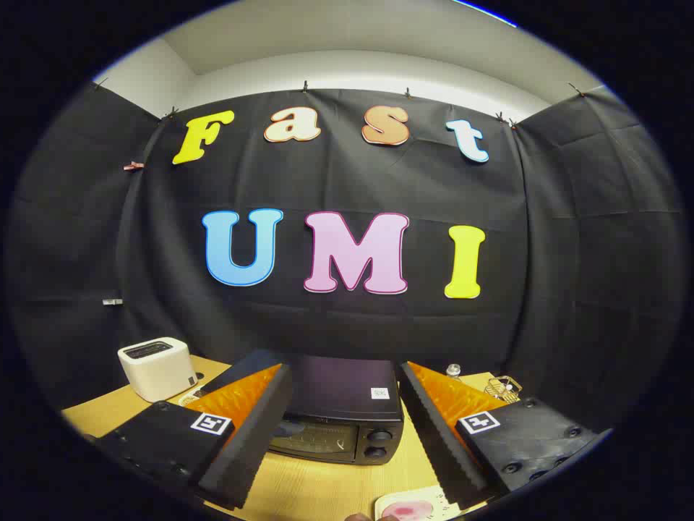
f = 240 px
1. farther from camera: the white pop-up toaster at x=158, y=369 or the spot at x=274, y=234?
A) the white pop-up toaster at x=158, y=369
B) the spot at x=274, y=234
B)
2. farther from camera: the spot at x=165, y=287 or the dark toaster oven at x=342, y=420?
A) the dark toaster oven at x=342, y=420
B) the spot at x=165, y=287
B)
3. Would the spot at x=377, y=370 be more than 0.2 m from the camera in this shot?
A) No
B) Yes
B)
